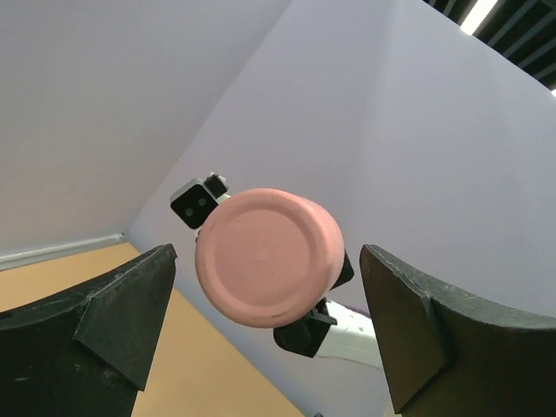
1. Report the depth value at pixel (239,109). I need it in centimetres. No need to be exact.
89 centimetres.
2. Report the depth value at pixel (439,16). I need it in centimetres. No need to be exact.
75 centimetres.
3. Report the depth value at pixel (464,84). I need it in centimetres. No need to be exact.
75 centimetres.
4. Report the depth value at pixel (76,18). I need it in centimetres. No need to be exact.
47 centimetres.
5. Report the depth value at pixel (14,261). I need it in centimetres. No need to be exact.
68 centimetres.
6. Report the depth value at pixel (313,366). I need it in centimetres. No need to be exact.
89 centimetres.
